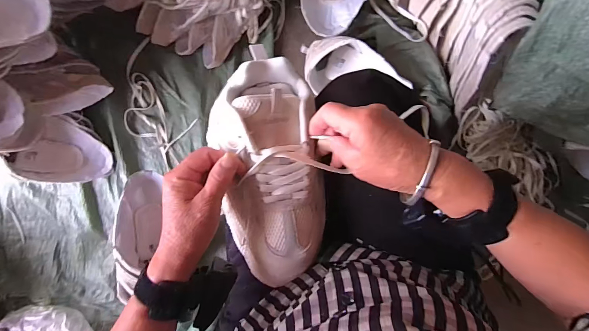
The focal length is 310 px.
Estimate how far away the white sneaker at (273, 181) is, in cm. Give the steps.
Opposite edges: (230, 75), (313, 261)
Physical size across the view ≈ 23.0 cm
Size in the image = sqrt((313 - 230)^2 + (261 - 75)^2) = 204 px
Depth = focal length * physical size / size in the image = 310 * 23.0 / 204 = 35.0 cm
